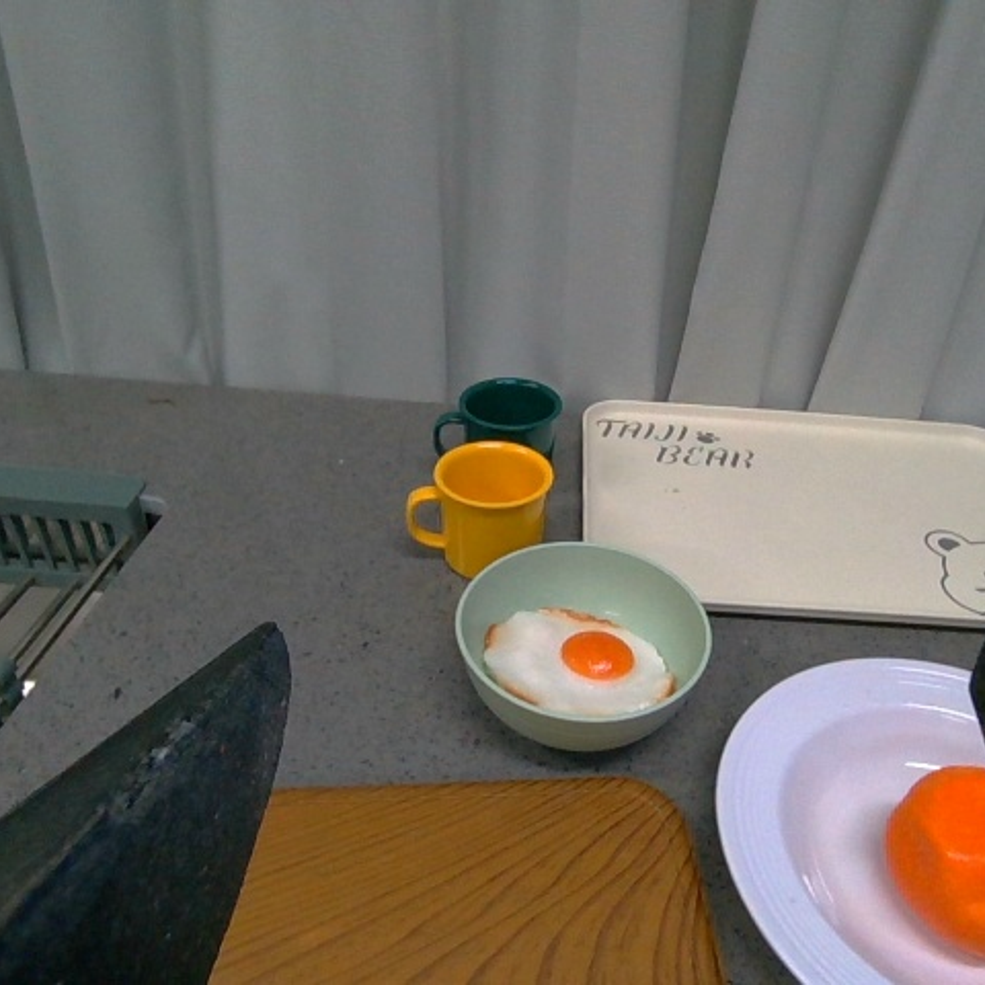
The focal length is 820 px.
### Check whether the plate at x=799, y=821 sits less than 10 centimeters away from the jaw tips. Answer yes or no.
no

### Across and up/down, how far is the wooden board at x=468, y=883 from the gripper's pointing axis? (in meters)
left: 0.045 meters and down: 0.253 meters

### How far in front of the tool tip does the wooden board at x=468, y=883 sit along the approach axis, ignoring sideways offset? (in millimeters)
about 146 millimeters

